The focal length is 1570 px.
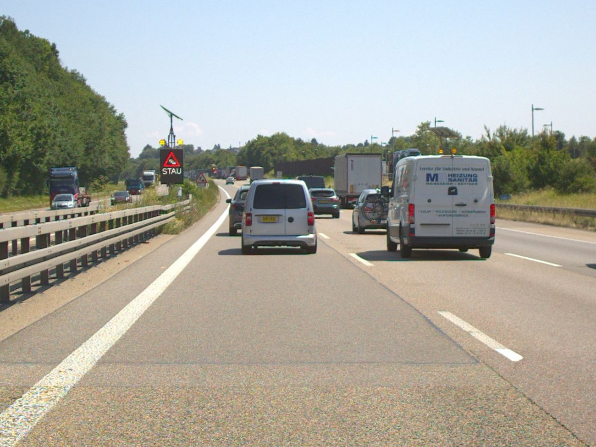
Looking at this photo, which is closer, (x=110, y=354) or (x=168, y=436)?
(x=168, y=436)

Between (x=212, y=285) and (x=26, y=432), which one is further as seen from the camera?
(x=212, y=285)

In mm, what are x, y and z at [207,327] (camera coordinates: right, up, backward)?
(-1004, -1147, -17457)

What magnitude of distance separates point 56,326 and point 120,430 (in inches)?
301

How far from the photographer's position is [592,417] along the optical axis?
1064 centimetres

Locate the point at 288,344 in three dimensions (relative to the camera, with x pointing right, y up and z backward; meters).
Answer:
(-0.10, -1.19, -15.62)

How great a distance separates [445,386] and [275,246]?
23712 millimetres

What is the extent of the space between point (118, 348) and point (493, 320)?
531 centimetres

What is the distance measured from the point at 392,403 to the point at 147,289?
42.5 feet

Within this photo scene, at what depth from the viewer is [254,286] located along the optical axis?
2490 cm

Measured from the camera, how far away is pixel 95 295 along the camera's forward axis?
896 inches

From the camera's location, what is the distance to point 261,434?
9839 mm

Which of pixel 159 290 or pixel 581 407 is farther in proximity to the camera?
pixel 159 290

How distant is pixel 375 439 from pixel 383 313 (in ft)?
31.2

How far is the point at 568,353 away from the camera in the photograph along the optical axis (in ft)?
48.8

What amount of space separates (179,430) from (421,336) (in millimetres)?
6816

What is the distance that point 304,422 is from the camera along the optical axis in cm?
1042

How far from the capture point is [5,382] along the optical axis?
1239 cm

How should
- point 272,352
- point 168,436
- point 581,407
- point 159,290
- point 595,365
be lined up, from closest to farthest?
point 168,436, point 581,407, point 595,365, point 272,352, point 159,290

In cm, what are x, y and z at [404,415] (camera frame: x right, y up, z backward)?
(73, -130, -1079)

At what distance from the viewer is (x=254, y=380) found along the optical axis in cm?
1267

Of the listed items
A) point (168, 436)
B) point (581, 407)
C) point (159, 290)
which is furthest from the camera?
point (159, 290)

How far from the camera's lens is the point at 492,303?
21.2 meters
